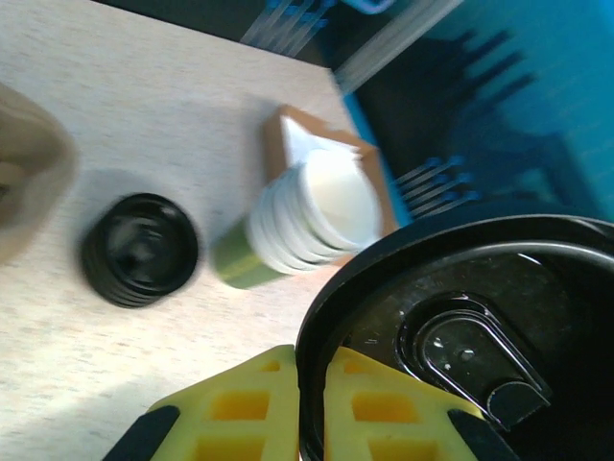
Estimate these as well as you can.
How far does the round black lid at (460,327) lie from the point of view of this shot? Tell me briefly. Roughly 9.8 centimeters from the viewpoint.
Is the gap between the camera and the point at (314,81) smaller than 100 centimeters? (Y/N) Y
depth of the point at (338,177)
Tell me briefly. Close to 32.2 centimeters.
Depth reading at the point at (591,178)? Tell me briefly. 57.8 centimeters or so.
